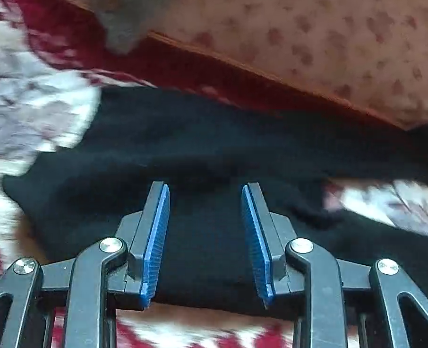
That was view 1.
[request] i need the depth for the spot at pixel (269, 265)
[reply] 0.078 meters
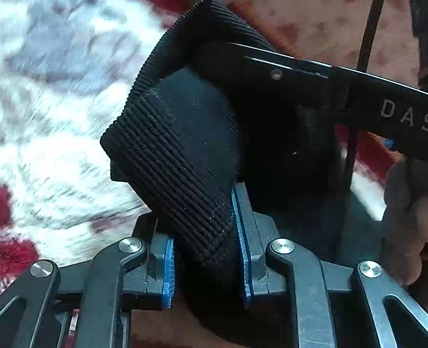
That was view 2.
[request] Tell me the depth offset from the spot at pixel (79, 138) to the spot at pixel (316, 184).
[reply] -0.023 meters
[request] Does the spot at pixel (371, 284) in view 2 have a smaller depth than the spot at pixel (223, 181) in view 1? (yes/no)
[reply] yes
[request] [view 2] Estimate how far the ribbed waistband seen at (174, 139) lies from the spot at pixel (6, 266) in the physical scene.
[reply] 0.108 meters
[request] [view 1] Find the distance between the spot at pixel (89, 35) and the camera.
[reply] 0.409 meters
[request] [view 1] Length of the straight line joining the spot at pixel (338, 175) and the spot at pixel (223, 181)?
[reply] 0.160 meters
